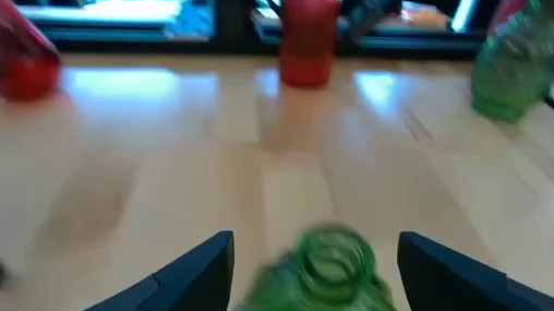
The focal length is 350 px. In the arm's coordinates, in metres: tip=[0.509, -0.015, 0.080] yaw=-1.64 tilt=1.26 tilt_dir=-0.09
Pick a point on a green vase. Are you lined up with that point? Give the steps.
Green vase: at (320, 300)
Spot straight below the gripper: (311, 268)
Error right in the picture ≈ 0.003 m
Error up in the picture ≈ -0.007 m
Picture right, in the arm's axes = (cos(yaw), sin(yaw)) = (cos(-1.64), sin(-1.64)) = (-0.069, -0.998)
Picture up, in the arm's axes = (-sin(yaw), cos(yaw)) = (0.998, -0.069)
Move = error right × picture right + error up × picture up = 0.003 × (-0.069, -0.998) + (-0.007) × (0.998, -0.069) = (-0.007, -0.003) m
Goal = tip + move = (0.509, -0.015) + (-0.007, -0.003) = (0.502, -0.018) m
Distance to move = √((-0.007)² + (-0.003)²) = 0.008 m
Lined up (within 0.02 m)? 0.008 < 0.02, so yes
